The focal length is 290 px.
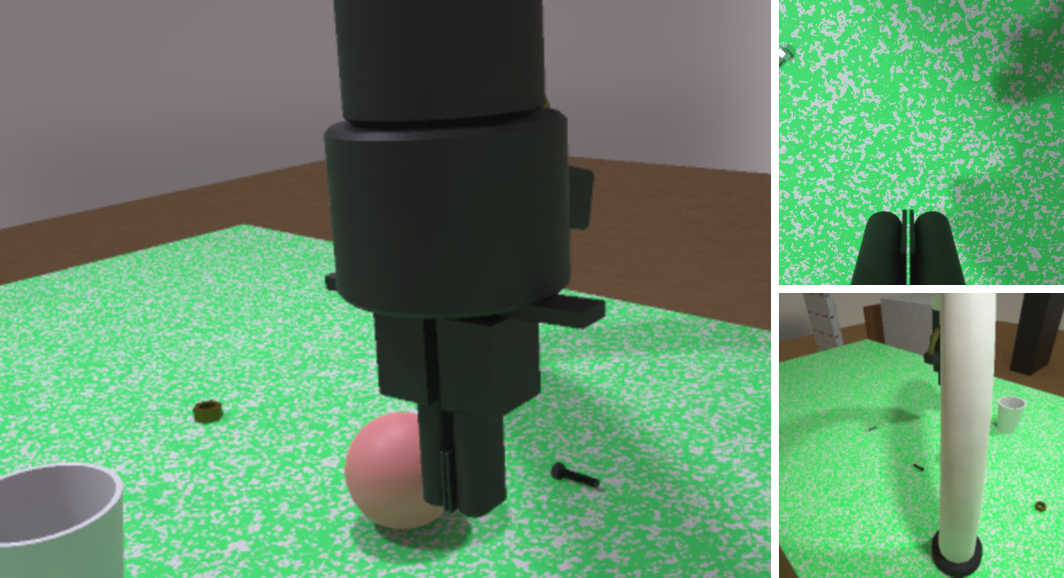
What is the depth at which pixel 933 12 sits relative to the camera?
191 millimetres

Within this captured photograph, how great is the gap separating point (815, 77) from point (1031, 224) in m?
0.200

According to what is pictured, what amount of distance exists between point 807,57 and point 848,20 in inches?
1.44

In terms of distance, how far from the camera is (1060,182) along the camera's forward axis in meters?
0.232

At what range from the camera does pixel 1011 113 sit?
21.4cm

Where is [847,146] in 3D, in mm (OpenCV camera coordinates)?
(-54, 3, 212)

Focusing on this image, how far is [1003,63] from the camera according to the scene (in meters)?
0.204

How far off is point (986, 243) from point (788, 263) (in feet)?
0.535

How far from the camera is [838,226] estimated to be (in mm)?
229

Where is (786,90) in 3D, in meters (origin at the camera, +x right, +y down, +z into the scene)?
(-0.093, -0.036, 0.198)

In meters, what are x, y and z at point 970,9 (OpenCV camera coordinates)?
(0.032, -0.087, 0.193)

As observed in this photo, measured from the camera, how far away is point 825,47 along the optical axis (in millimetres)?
192

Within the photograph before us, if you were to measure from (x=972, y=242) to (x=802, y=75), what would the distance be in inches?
7.18

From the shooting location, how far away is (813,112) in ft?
0.666

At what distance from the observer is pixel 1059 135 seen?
22.1 cm

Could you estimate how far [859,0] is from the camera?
0.610 ft
